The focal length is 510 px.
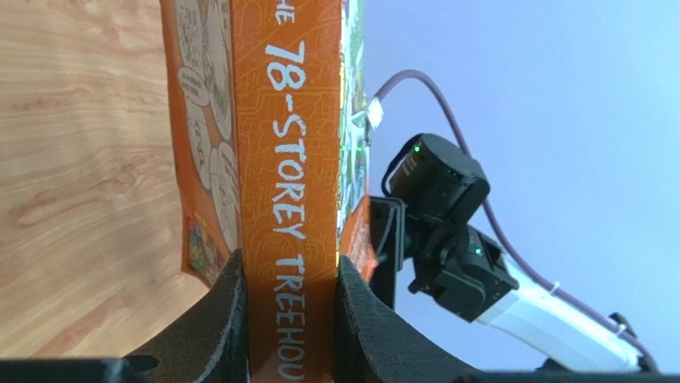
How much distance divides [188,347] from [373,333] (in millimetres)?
32

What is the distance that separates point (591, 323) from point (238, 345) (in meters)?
0.507

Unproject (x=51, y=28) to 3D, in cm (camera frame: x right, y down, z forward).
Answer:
(-25.7, -14.5, 43.7)

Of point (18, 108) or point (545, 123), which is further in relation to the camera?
point (545, 123)

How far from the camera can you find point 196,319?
0.093 metres

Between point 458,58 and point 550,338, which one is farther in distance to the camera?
point 458,58

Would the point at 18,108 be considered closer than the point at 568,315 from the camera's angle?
Yes

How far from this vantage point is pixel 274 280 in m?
0.118

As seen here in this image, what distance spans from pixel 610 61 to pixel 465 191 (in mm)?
534

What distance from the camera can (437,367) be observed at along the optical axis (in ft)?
0.243

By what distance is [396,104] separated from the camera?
0.876 metres

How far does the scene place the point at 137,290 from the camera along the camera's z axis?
455mm

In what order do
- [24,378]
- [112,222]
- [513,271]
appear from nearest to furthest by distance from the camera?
1. [24,378]
2. [112,222]
3. [513,271]

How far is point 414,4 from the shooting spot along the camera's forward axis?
840mm

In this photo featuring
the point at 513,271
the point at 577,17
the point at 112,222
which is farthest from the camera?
the point at 577,17

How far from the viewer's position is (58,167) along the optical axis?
39.8cm

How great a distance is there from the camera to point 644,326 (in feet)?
2.885

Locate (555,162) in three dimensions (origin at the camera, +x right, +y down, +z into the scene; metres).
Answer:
(0.344, -0.046, 0.854)

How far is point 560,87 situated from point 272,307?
2.684 feet

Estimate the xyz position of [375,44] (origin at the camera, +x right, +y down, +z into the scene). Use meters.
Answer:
(0.056, -0.243, 0.860)

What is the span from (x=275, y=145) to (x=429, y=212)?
0.336 metres

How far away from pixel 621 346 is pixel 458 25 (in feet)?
1.732

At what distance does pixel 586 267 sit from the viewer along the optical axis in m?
0.877
